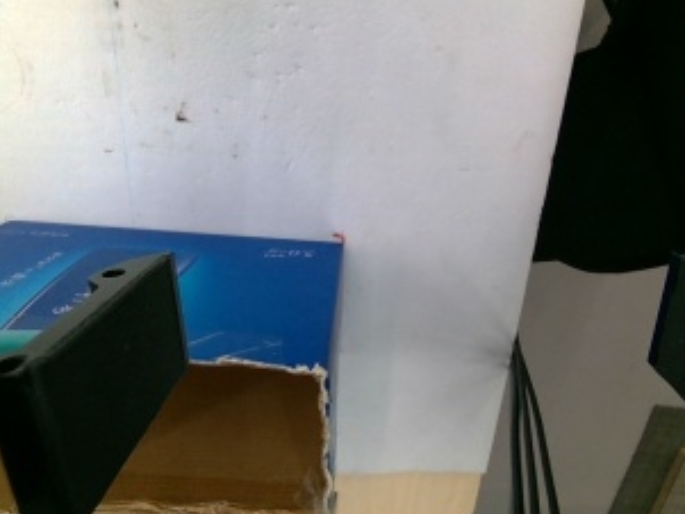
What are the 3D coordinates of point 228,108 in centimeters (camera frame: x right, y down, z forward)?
(-7.5, -9.9, 33.4)

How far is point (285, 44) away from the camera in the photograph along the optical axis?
0.318 m

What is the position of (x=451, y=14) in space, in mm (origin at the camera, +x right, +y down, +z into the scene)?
(69, -152, 308)

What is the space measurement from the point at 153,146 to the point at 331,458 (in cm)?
23.7

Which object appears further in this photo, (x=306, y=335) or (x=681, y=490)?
(x=681, y=490)

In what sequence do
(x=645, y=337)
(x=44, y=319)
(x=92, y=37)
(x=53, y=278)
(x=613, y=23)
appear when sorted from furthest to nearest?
1. (x=645, y=337)
2. (x=613, y=23)
3. (x=92, y=37)
4. (x=53, y=278)
5. (x=44, y=319)

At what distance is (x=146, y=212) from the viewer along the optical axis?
0.362 meters

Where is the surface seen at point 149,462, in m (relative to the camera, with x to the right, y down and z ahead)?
(-0.111, 0.119, 0.290)

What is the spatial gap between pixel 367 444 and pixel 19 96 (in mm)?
371

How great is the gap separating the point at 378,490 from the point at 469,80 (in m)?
0.370

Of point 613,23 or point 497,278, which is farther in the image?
point 613,23

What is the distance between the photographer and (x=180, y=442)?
304 mm

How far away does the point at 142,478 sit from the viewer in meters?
0.280

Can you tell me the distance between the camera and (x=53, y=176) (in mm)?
355

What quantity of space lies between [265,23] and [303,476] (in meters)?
0.272

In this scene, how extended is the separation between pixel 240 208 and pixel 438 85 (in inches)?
6.31

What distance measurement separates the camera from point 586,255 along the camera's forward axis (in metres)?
0.447

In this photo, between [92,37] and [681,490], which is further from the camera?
[681,490]

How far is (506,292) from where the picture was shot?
14.67 inches

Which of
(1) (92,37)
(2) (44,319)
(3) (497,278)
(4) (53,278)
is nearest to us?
(2) (44,319)

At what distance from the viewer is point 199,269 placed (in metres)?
0.303

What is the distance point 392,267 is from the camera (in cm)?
36.9

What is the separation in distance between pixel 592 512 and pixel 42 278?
145.9cm
